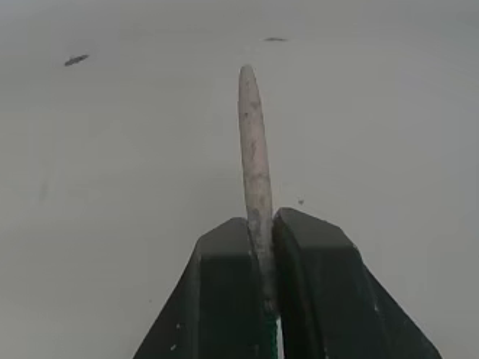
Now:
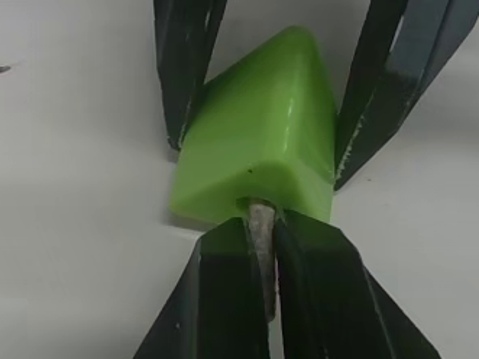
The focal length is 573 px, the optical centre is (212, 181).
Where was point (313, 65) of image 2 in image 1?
moved
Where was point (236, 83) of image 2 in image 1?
moved
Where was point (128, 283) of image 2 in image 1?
[199, 180]
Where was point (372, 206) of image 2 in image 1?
[370, 110]
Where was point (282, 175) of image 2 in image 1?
moved
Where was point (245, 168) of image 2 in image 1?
moved
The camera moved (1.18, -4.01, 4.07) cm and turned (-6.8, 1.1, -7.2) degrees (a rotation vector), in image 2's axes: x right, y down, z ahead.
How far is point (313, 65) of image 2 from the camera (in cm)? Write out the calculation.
In image 1: it moved, so can't triangulate
Depth ≈ 11.2 cm
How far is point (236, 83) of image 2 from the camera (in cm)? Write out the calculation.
In image 1: it moved, so can't triangulate
Depth ≈ 11.5 cm
